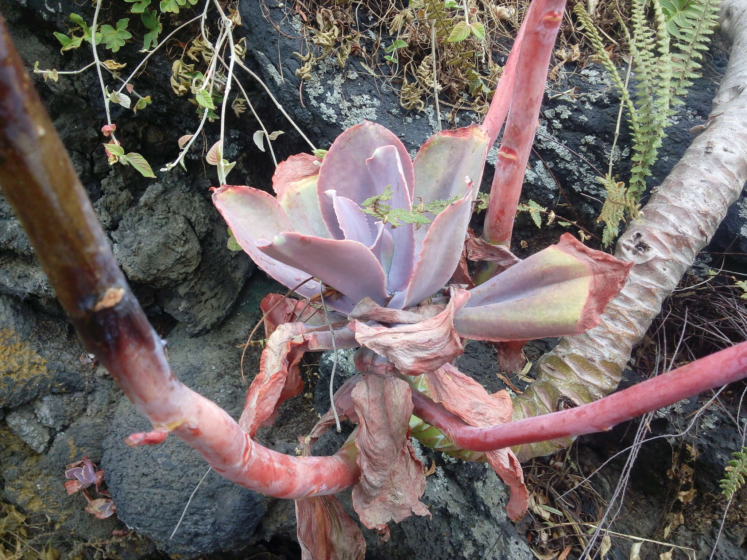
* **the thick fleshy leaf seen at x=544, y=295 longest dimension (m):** 0.120
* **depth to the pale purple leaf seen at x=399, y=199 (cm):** 38.2
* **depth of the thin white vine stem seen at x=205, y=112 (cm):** 52.1
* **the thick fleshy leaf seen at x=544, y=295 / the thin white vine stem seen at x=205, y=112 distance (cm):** 36.4
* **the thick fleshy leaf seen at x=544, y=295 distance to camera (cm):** 35.0
